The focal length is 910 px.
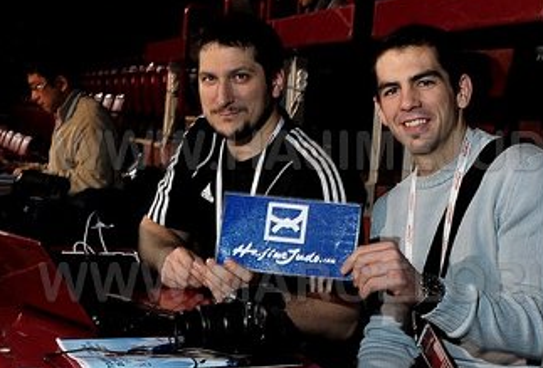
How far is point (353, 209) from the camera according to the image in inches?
52.5

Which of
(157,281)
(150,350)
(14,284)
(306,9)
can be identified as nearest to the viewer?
(150,350)

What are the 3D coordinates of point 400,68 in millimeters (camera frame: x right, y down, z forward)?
(258, -232, 1807)

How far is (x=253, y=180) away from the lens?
2.03 meters

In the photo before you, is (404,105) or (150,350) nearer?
(150,350)

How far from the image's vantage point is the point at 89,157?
4480 mm

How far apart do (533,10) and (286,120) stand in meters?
1.28

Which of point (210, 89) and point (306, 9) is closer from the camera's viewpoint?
point (210, 89)

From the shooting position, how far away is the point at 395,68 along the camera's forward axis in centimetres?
182

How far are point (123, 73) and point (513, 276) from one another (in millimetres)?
7061

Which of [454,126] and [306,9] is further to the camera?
[306,9]

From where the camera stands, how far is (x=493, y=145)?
1686 mm

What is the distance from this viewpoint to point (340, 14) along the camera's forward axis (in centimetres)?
472

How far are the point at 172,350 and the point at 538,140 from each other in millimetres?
1827

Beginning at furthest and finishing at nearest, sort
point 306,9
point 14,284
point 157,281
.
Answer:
1. point 306,9
2. point 157,281
3. point 14,284

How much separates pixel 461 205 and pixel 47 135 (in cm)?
793

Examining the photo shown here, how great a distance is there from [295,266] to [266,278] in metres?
0.22

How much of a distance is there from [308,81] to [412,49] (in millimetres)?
2973

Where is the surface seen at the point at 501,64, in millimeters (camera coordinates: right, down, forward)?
(938, -490, 3646)

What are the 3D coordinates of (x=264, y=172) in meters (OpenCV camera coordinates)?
(-0.01, -0.03, 2.01)

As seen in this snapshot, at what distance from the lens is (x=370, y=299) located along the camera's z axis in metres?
1.82

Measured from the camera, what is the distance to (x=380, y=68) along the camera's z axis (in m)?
1.86

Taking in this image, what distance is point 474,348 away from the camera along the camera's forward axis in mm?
1542
